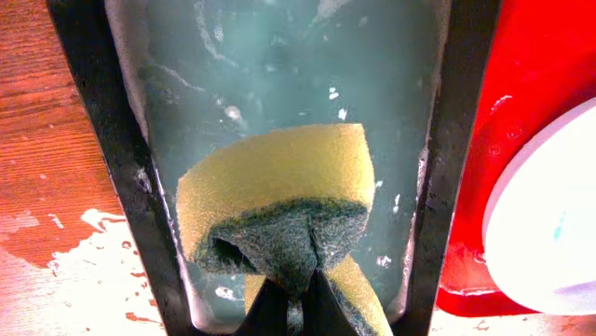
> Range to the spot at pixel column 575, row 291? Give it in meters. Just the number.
0.246
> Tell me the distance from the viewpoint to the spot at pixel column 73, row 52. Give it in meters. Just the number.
0.135
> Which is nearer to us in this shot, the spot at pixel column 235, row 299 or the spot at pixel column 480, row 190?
spot at pixel column 480, row 190
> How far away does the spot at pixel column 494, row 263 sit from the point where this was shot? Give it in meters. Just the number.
0.223
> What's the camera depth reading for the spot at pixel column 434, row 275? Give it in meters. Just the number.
0.215
